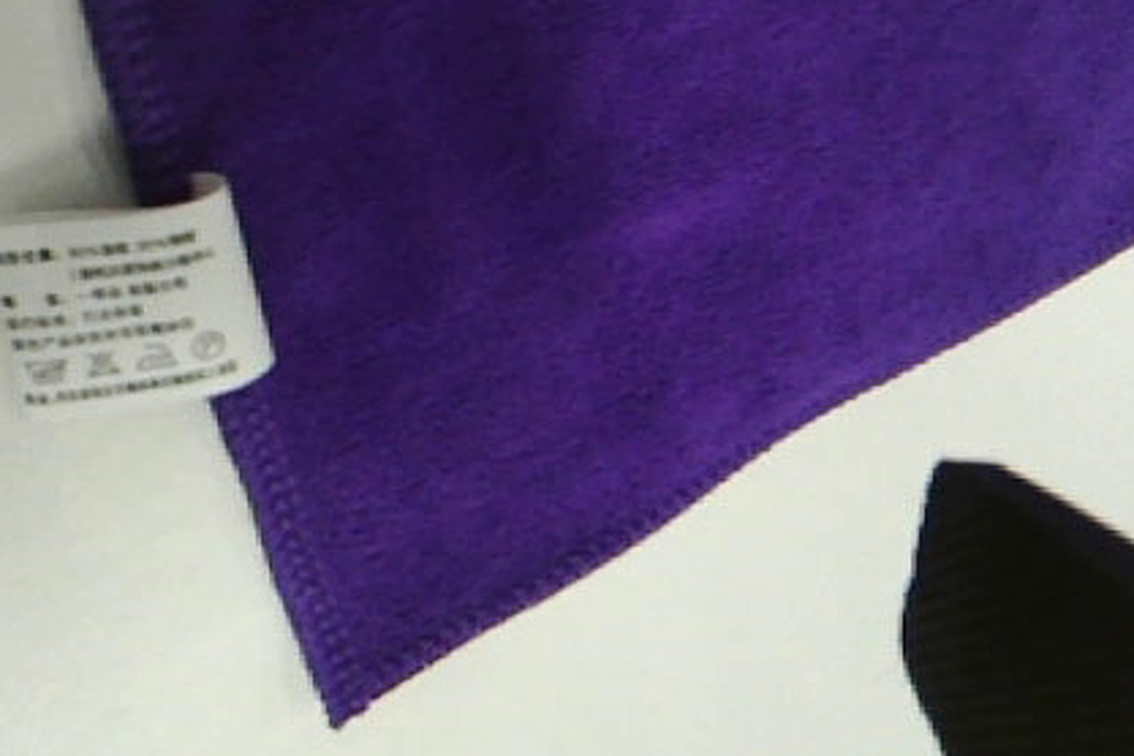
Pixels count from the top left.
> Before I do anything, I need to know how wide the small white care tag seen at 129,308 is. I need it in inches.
The small white care tag seen at 129,308: about 1.1 inches.
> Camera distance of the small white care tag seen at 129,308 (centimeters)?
It's roughly 15.1 centimeters from the lens.
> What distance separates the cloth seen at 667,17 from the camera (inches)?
7.2 inches from the camera.
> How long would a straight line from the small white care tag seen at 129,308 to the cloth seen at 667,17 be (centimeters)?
8.3 centimeters or so.
